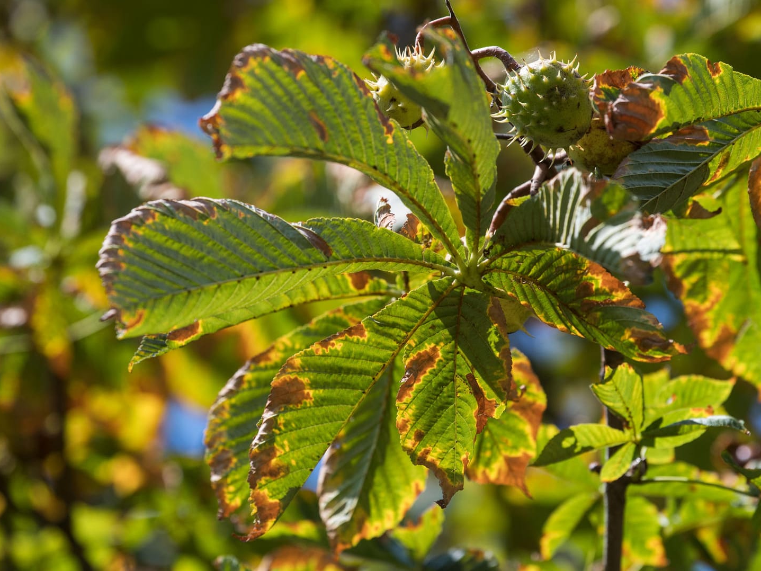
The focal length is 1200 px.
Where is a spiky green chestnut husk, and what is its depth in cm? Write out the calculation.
Location: (547, 103)
Opposite edges: (502, 85), (590, 121)
Apparent span = sqrt((590 - 502)**2 + (121 - 85)**2) = 95 px
Real span ~ 5.0 cm
Distance = focal length * real span / apparent span = 1200 * 5.0 / 95 = 63.2 cm
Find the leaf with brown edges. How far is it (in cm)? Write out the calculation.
Location: (327, 398)
Opposite edges: (245, 536), (443, 278)
Apparent span = sqrt((443 - 245)**2 + (536 - 278)**2) = 325 px
Real span ~ 16.4 cm
Distance = focal length * real span / apparent span = 1200 * 16.4 / 325 = 60.6 cm
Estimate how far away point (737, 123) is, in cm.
60.7
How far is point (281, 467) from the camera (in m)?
0.605
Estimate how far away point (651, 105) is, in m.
0.580
